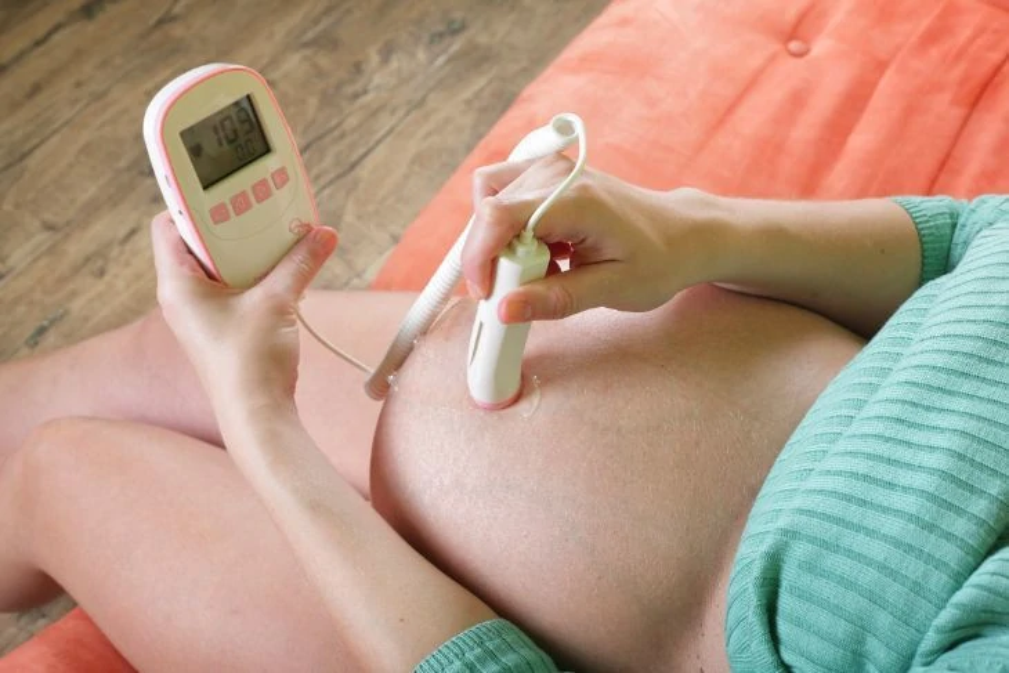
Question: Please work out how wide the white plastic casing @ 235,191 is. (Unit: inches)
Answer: Around 3.1 in, I'd say.

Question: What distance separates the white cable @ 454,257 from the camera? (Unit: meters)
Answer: Around 0.893 m.

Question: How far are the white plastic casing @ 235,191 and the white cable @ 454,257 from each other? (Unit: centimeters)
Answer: Around 13.1 cm, point to point.

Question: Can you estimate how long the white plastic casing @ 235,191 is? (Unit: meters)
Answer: 0.124 m.

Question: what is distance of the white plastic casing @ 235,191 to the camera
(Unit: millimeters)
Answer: Roughly 887 mm.

